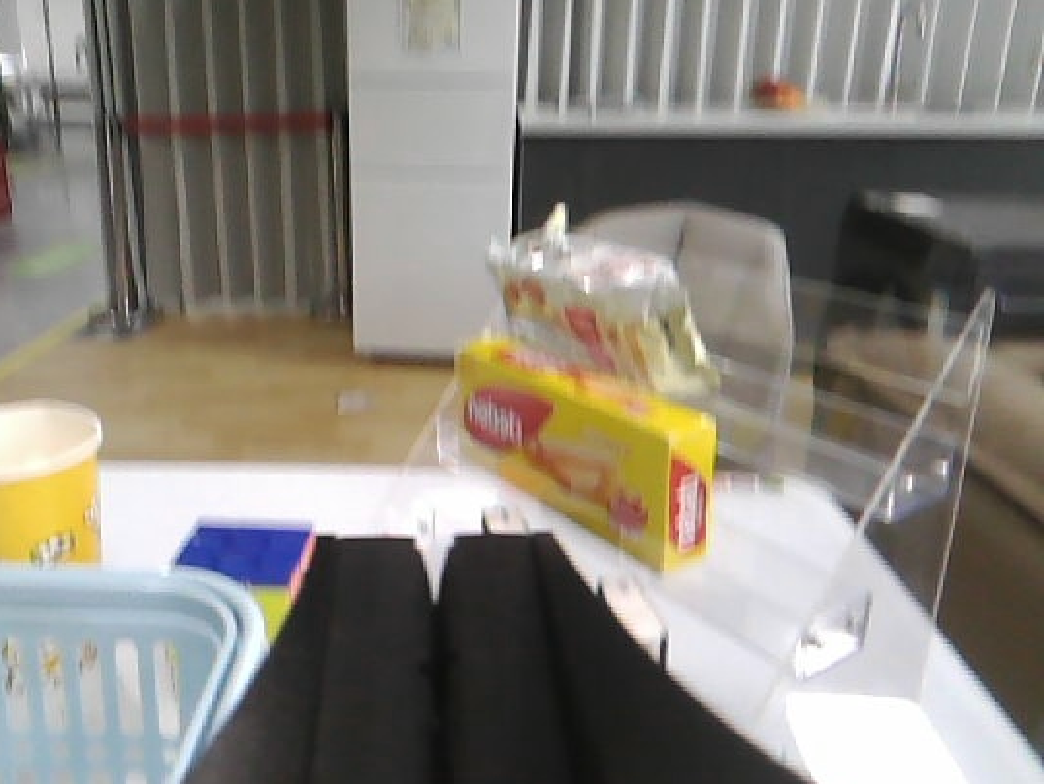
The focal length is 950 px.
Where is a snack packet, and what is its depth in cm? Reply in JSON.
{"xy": [592, 301], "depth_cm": 57.1}
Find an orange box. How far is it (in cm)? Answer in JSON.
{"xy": [610, 455], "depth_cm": 54.4}
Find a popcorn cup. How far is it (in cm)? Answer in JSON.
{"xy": [10, 476], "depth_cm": 59.8}
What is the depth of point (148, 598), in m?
0.460
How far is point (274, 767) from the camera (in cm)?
7.5
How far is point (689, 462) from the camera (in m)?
0.516
